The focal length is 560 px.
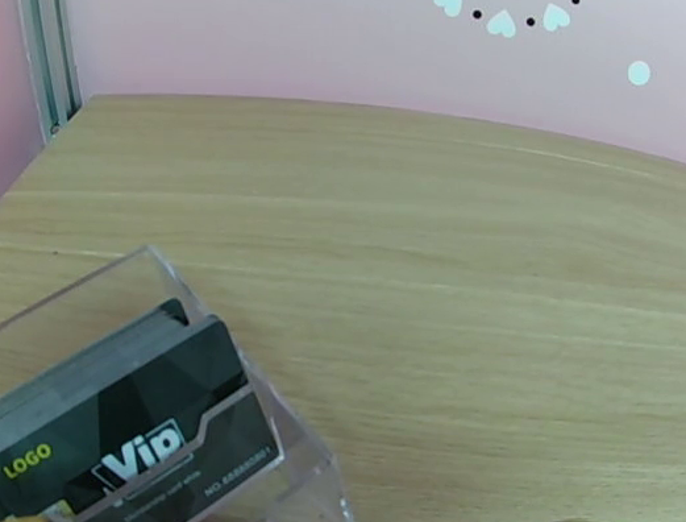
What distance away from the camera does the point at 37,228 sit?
294mm

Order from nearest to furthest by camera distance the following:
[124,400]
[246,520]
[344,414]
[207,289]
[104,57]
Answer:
[124,400] → [246,520] → [344,414] → [207,289] → [104,57]

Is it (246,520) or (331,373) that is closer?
(246,520)

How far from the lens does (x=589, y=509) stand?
0.620 feet

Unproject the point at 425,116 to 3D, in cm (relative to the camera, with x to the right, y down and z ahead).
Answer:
(6.7, -11.4, 42.6)

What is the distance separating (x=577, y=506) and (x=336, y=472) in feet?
0.33

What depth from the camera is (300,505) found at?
0.19 meters

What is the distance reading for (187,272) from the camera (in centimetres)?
27.4

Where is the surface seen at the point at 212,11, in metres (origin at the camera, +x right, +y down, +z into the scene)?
(-0.100, -0.201, 0.401)

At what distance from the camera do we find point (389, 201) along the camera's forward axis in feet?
1.09

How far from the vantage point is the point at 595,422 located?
22.1 centimetres

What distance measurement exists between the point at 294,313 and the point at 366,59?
24.9 centimetres

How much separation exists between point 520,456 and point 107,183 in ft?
0.94

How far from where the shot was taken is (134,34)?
415 millimetres

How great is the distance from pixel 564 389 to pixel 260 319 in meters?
0.14

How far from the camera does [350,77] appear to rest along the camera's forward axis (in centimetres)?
43.0

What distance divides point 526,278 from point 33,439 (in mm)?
248

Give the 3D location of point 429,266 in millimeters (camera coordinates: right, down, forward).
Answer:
(46, 3, 291)

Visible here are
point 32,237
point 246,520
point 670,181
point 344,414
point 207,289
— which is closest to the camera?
point 246,520

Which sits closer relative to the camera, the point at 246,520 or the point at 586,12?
the point at 246,520

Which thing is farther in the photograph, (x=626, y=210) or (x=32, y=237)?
(x=626, y=210)

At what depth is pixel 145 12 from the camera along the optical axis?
401 millimetres

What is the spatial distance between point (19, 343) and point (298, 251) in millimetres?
151
